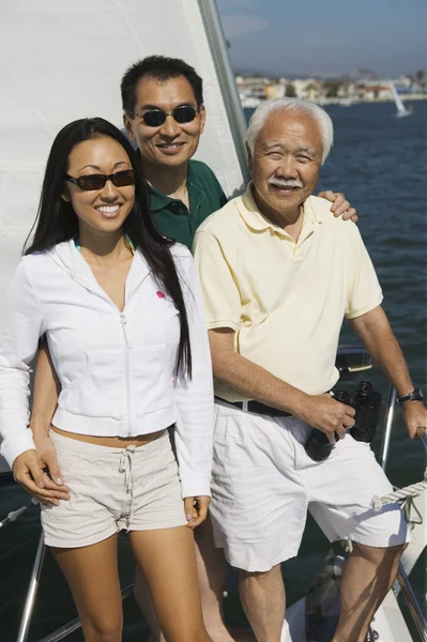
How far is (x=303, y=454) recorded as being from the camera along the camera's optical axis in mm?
2838

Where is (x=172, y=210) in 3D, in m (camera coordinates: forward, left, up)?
(2.88, 0.13, 0.36)

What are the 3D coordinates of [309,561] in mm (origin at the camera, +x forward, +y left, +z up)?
(5242, -569, -1418)

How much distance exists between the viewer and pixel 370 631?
3.19 m

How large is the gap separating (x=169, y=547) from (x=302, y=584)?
8.96 feet

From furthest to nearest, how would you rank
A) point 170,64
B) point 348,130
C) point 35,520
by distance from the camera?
point 348,130
point 35,520
point 170,64

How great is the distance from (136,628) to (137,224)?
8.69ft

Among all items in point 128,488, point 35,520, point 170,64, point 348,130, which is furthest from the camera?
point 348,130

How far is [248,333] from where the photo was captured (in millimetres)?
2746

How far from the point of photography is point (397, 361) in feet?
10.1

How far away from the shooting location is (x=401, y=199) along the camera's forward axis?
22.9 meters

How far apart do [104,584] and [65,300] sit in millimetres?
784

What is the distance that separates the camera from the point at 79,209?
2393 mm

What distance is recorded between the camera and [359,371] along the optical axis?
3.35m

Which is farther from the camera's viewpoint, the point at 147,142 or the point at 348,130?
the point at 348,130

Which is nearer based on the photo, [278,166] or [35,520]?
[278,166]

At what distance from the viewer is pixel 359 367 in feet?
10.9

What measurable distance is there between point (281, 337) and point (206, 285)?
0.94ft

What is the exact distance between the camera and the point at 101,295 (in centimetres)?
237

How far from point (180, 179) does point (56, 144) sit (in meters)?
0.62

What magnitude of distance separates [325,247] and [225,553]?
1.05 meters

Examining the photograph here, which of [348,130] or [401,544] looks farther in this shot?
[348,130]

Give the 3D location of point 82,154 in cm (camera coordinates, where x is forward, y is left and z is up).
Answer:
(236, 35, 44)
